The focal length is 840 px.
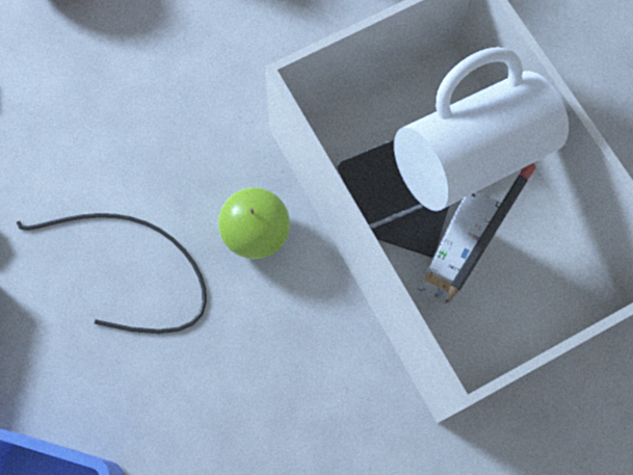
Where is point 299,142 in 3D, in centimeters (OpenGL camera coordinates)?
(-1.3, 7.6, -67.5)

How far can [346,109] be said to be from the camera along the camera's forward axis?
0.779m

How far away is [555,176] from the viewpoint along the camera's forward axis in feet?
2.408

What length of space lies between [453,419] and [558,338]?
11.4 centimetres

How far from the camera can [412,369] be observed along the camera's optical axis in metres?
0.690

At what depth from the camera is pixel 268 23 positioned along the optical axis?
2.649ft

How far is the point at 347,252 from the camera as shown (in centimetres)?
70.6

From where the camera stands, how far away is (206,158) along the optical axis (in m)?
0.765

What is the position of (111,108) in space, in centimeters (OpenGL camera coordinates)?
(-19.0, 12.0, -77.8)

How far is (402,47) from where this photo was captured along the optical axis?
29.22 inches

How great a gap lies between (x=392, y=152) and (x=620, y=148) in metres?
0.211

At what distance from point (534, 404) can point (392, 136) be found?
0.873 ft

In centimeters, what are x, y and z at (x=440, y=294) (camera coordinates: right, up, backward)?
(10.4, -4.8, -70.9)

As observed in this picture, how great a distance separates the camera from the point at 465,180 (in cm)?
60.5

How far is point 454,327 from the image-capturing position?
2.363 feet

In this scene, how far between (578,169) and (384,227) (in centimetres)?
16.9
